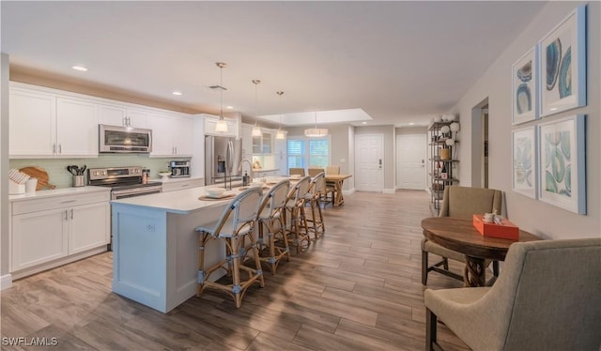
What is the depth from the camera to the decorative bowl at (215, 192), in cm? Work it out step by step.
Edge pixels: (206, 192), (225, 192)
Real span parallel to the image plane ≈ 19.2 cm
Span in the image = 225 − 206 = 19 px
Focal length ≈ 260 px
Distance from the camera = focal length × real span ÷ span in the image = 260 × 19.2 ÷ 19 = 262.7 cm
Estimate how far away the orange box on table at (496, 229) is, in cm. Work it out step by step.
Edge pixels: (472, 223), (519, 232)
Real span parallel to the image plane ≈ 33.3 cm
Span in the image = √((519 − 472)² + (232 − 223)²) = 48 px
Distance from the camera = focal length × real span ÷ span in the image = 260 × 33.3 ÷ 48 = 180.4 cm
